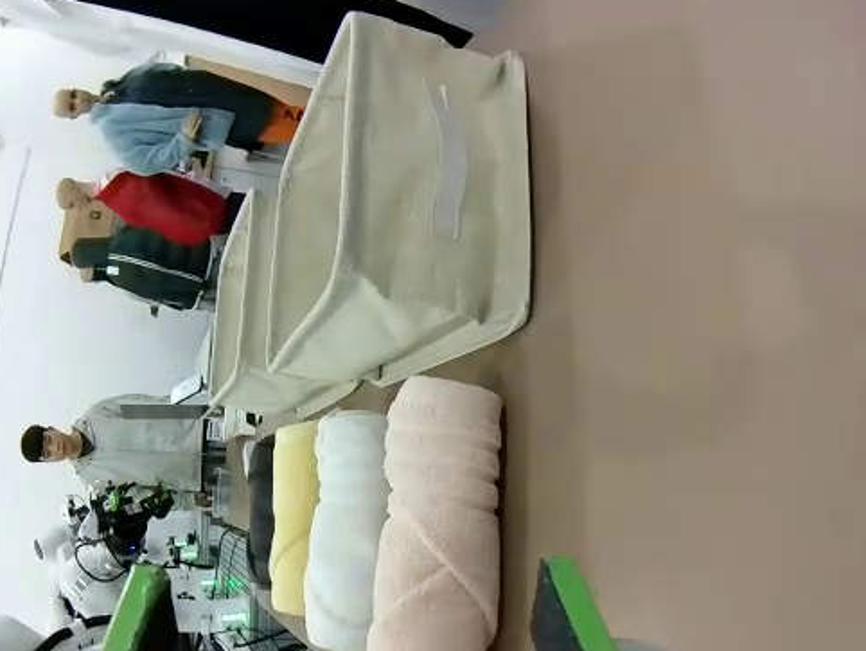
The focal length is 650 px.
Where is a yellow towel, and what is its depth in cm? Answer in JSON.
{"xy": [295, 457], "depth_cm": 71.7}
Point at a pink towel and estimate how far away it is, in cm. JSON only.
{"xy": [439, 560], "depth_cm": 38.8}
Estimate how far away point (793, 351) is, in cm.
22.2
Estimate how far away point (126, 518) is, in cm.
116.3
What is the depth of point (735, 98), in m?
0.248
